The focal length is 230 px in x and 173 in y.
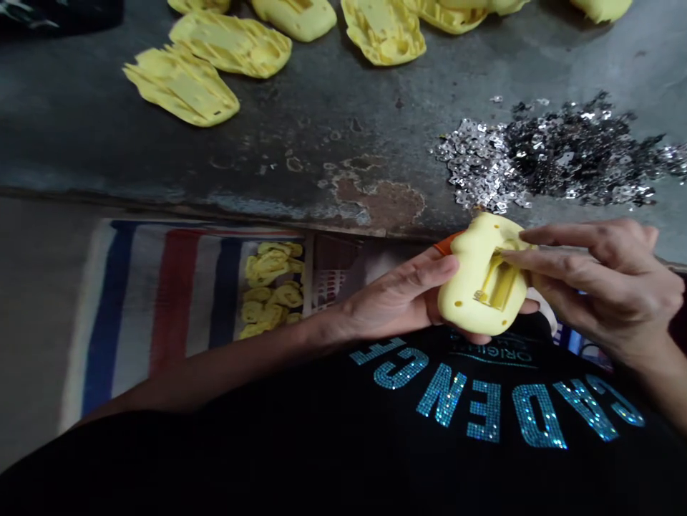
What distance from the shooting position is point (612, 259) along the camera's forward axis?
0.083 meters

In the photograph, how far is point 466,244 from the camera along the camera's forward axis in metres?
0.137

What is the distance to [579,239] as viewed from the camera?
9.3 centimetres

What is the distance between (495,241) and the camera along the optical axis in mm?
136

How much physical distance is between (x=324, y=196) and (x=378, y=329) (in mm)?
181

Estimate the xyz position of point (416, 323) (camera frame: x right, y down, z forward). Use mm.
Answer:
(57, 72, 186)

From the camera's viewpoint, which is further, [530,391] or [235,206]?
[235,206]

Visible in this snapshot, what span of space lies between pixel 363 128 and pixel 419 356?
0.291 meters

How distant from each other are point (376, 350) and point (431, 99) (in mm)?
327

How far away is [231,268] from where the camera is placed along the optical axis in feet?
3.534

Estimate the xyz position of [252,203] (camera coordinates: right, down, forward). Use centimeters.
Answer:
(-8.4, -7.3, 29.2)

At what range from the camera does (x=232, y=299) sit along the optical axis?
1.086m

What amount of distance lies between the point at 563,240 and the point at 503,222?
0.050 meters

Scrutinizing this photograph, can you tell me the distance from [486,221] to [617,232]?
81mm

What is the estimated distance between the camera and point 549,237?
10.7 centimetres

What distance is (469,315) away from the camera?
122 mm

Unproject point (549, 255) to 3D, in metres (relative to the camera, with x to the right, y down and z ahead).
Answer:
(0.114, -0.002, 0.102)

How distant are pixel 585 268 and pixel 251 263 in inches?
43.06

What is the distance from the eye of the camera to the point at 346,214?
254 mm
